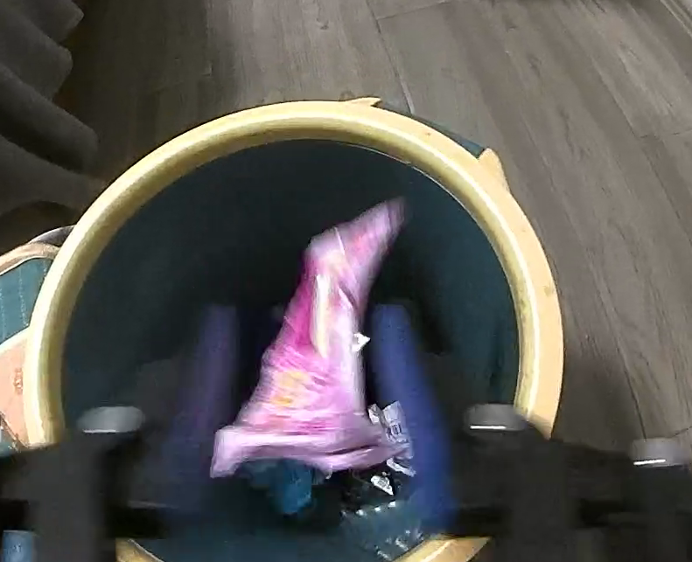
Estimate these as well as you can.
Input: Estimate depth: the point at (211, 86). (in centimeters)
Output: Estimated at 67.7 cm.
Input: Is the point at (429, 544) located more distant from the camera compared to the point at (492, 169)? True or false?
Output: false
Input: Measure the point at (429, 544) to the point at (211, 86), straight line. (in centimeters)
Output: Around 64.7 cm.
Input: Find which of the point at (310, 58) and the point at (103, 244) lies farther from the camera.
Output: It's the point at (310, 58).
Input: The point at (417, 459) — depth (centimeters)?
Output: That's 8.2 cm.
